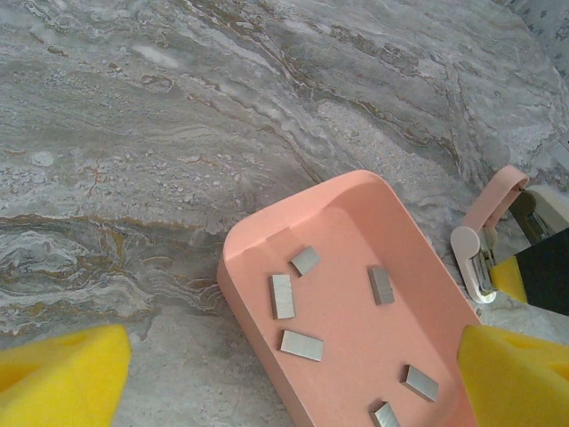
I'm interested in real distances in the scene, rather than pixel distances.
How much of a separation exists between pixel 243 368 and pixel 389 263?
4.99 inches

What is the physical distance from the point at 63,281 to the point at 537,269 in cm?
29.4

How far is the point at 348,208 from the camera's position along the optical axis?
26.3cm

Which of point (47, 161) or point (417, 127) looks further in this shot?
point (417, 127)

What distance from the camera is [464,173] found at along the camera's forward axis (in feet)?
1.177

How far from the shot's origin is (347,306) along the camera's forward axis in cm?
23.5

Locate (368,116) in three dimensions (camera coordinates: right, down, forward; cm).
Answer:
(7.6, -9.2, 33.2)

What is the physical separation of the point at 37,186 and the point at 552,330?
1.364ft

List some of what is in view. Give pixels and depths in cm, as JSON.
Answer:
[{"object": "stapler", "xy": [480, 258], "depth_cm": 28.1}, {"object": "salmon tray", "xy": [258, 245], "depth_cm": 22.7}]

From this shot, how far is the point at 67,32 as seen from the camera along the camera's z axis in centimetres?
23.7

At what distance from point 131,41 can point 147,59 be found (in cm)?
1.9

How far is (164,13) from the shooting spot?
28.0 centimetres

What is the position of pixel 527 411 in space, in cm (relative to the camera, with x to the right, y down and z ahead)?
(4.7, 3.8, 6.7)

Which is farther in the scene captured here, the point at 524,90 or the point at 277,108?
the point at 524,90

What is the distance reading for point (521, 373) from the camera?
0.069 metres

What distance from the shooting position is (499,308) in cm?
29.7

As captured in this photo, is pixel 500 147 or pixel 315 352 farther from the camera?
pixel 500 147

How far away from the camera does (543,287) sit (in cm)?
23.7
